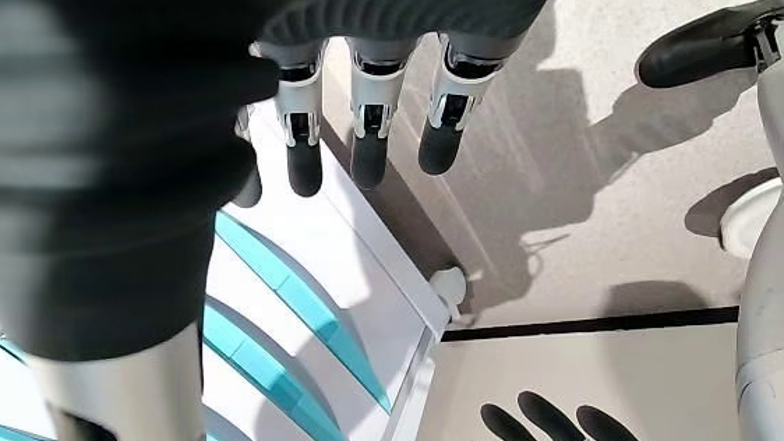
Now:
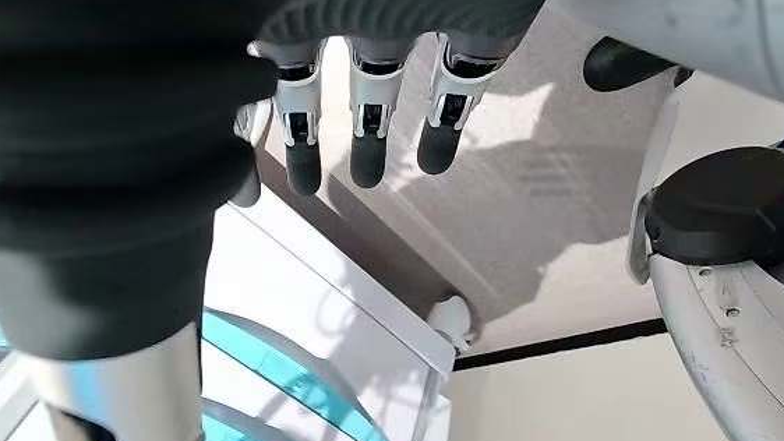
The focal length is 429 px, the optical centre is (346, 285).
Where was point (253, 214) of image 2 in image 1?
hidden
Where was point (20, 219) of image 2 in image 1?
on the gripper
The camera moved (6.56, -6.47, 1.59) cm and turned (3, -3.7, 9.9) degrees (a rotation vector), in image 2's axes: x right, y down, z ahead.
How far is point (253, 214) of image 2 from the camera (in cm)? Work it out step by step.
In image 1: hidden, so can't triangulate
Depth ≈ 65.0 cm
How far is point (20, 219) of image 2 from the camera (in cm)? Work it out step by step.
In image 1: it moves with the camera, so can't triangulate
Depth ≈ 4.4 cm
